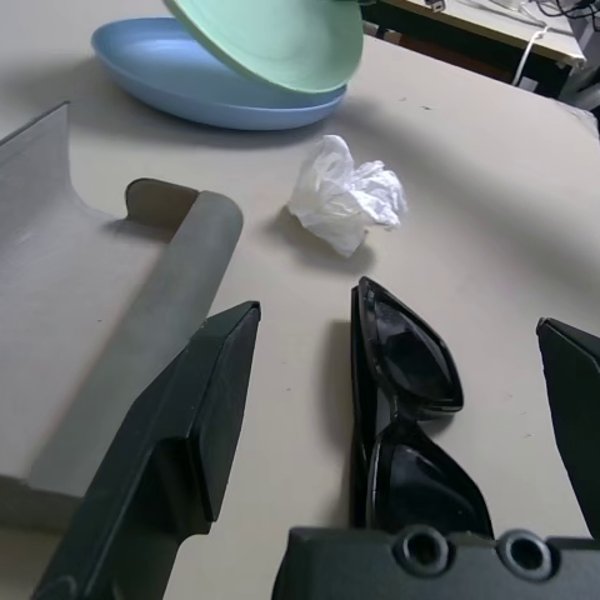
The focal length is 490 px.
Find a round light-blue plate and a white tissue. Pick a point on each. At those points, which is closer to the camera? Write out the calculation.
Round light-blue plate: at (151, 56), depth: about 39.1 cm
White tissue: at (338, 200), depth: about 26.2 cm
Comparison: 26.2 < 39.1
Closer to the camera: white tissue
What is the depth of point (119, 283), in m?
0.214
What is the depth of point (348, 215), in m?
0.266
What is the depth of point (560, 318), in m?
0.283
